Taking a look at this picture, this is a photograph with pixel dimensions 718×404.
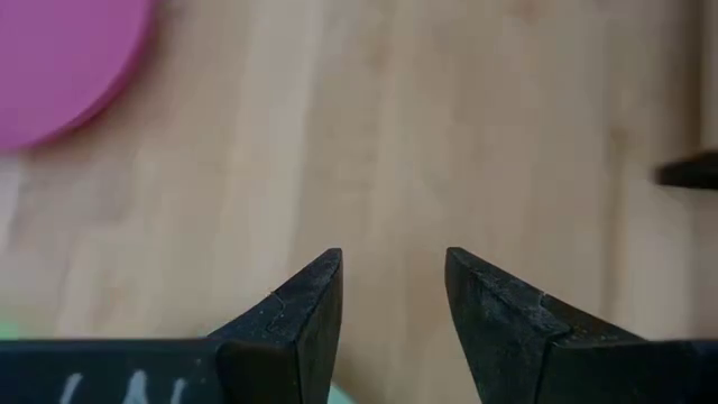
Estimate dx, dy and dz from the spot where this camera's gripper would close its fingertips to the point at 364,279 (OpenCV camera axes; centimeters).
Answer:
(-0.9, 2.5, 10.7)

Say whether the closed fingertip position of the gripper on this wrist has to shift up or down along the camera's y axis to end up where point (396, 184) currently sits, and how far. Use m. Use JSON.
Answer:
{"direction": "up", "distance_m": 0.032}

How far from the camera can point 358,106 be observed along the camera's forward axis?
0.763ft

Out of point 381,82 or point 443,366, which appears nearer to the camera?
point 443,366

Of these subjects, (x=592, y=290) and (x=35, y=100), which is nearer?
(x=592, y=290)

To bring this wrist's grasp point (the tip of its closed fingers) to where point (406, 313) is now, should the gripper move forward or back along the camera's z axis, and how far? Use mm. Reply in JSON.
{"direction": "forward", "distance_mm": 103}

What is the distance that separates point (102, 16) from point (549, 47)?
0.982ft

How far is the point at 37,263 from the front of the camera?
0.229 metres

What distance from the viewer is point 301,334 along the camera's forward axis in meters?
0.061

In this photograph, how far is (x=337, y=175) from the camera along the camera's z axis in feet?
0.744

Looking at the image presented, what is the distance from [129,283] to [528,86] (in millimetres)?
279

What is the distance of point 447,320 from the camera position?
0.692 ft

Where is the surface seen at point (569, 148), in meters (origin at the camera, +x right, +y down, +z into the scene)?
(0.127, -0.035, 0.221)

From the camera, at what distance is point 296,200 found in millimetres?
226

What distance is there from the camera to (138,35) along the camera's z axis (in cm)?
22.8

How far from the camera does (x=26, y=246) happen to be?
231mm

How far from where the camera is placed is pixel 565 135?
0.222m

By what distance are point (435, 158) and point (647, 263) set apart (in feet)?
0.448

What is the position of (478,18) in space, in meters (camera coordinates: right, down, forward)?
(0.076, -0.123, 0.237)

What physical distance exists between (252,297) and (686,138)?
0.917 feet

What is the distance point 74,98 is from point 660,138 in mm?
369

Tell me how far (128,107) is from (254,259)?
136mm

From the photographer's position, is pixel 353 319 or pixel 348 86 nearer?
pixel 353 319

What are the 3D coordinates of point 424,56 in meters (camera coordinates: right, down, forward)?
(0.041, -0.096, 0.235)

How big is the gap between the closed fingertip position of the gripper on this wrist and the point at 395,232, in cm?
11.1
